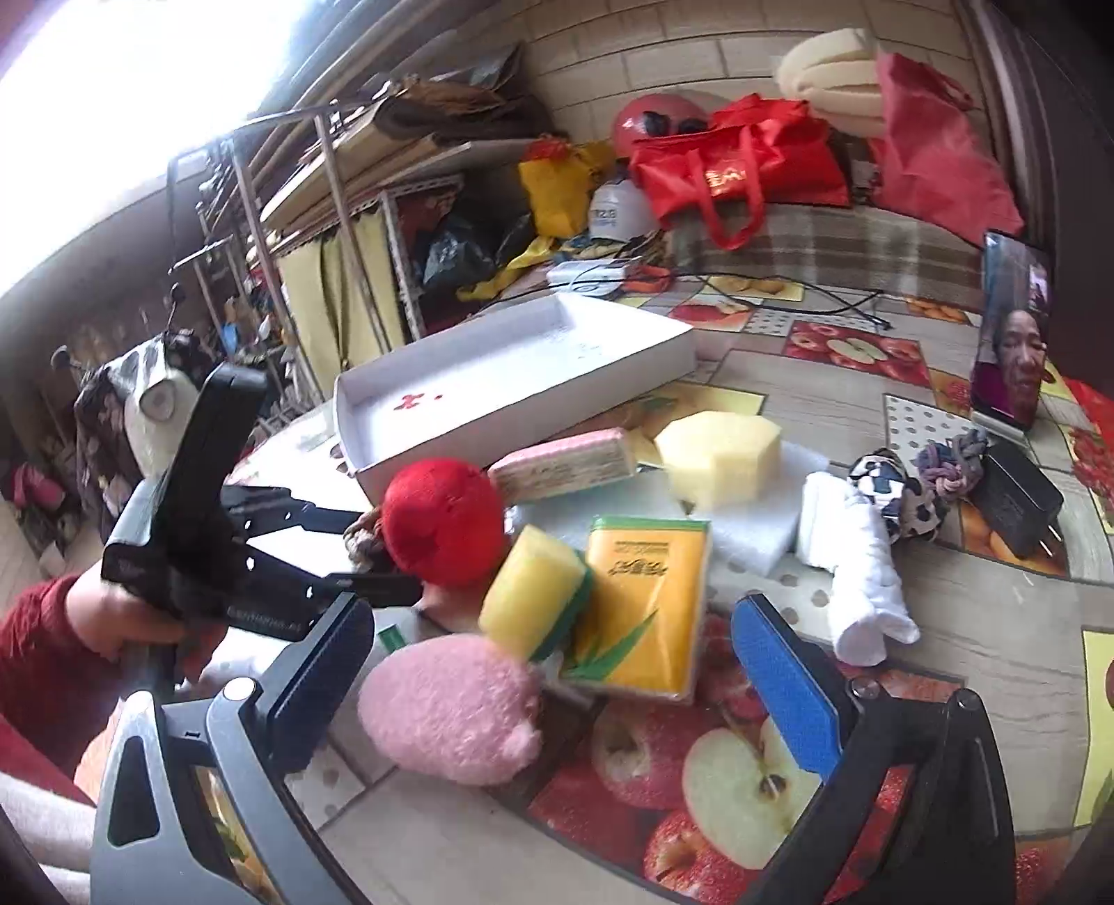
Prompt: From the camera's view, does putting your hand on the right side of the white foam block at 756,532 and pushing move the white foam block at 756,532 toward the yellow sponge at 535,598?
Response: Yes.

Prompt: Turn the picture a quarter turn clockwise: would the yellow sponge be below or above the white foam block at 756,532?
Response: Above.

